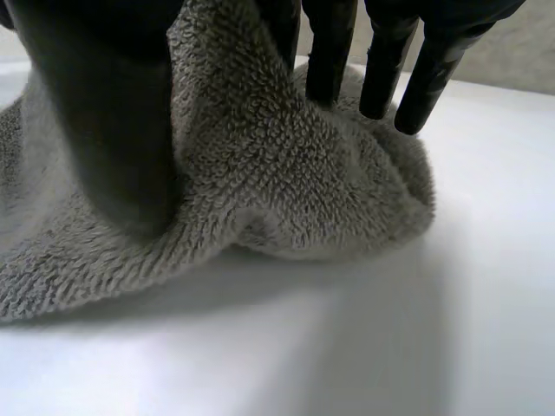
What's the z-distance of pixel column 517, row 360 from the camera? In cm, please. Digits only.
20.5

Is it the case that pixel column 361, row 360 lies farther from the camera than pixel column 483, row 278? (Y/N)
N

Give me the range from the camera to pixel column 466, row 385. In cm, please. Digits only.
19.4

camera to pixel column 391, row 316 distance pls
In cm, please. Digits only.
22.5

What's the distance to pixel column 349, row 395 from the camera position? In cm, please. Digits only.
18.9

